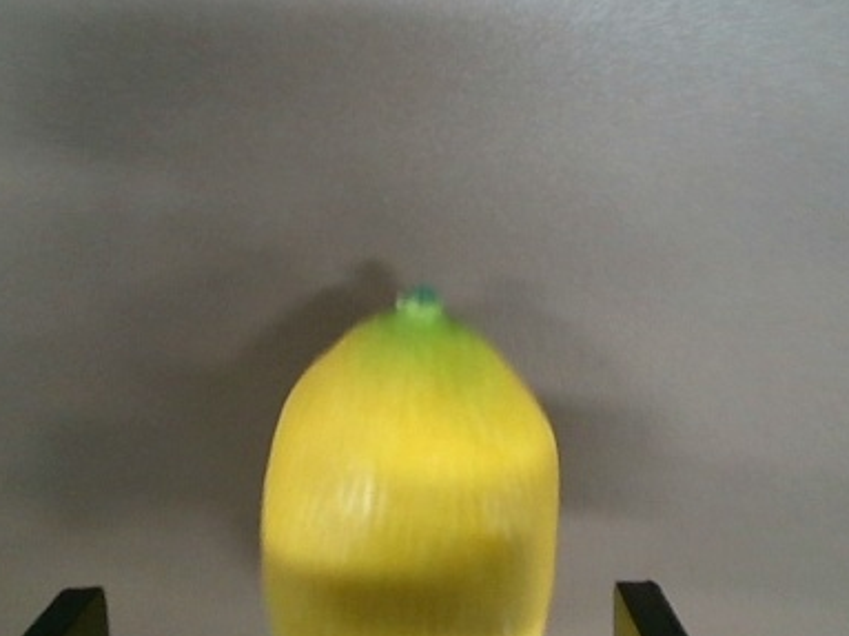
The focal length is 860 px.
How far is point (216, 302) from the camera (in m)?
0.182
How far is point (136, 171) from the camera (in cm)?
17.4
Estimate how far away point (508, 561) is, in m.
0.147
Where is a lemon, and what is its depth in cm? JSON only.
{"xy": [411, 468], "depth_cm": 14.1}
